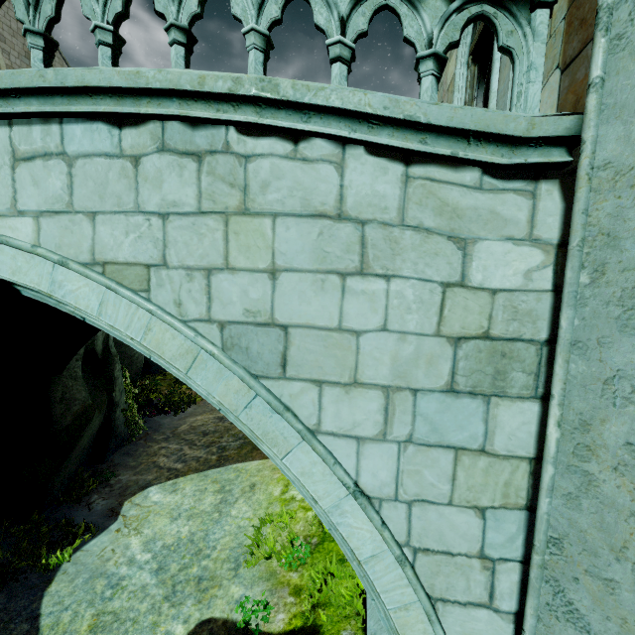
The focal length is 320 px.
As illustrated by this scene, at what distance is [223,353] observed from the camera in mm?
2557

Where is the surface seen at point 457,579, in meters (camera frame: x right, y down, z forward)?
(1.10, 2.06, 2.49)

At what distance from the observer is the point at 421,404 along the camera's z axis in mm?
2391

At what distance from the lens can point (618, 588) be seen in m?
1.73

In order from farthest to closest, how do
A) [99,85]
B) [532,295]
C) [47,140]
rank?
[47,140] > [99,85] > [532,295]

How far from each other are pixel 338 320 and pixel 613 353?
1.61 m

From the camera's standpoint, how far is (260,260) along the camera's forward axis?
8.09ft

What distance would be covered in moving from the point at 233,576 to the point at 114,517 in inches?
129

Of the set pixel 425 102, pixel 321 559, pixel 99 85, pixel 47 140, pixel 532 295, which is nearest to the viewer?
pixel 425 102

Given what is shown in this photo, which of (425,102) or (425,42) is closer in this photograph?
(425,102)

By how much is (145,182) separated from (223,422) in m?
10.7

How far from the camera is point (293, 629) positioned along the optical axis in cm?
461

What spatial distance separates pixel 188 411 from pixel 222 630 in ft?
29.5

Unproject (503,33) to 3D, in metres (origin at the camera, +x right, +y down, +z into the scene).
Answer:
(1.33, -2.02, 2.26)

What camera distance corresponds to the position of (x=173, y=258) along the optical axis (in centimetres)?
257

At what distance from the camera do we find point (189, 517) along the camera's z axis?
7039mm

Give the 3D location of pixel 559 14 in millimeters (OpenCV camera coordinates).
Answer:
(1886, -2366, 2479)

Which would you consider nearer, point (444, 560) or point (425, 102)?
point (425, 102)

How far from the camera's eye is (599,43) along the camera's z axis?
5.54 ft

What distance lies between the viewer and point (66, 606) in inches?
203

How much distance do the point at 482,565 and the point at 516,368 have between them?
1.56 metres

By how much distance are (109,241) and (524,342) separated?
332 cm

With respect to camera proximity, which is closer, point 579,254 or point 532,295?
point 579,254
